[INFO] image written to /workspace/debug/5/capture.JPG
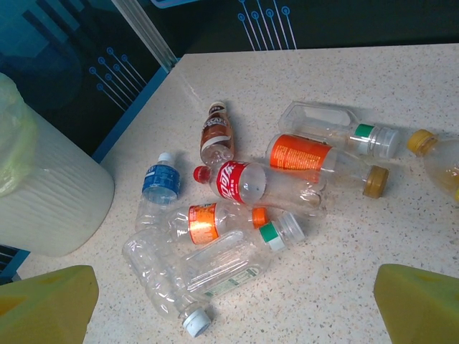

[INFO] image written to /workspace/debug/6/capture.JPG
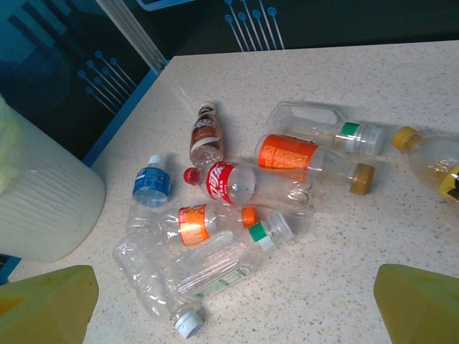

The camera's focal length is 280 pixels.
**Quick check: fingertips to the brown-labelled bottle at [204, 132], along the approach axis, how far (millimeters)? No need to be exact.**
In the pointing direction, the distance still to close between the jaws and the brown-labelled bottle at [204, 132] is 394 millimetres.

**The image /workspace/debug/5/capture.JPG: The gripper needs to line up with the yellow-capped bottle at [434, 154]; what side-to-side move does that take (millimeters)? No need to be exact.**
Centering the tool tip on the yellow-capped bottle at [434, 154] calls for a sideways translation of 232 millimetres to the right.

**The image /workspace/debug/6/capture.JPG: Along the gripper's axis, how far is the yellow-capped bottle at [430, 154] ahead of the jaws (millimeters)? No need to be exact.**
The yellow-capped bottle at [430, 154] lies ahead of the gripper tips, along the gripper axis, by 220 millimetres.

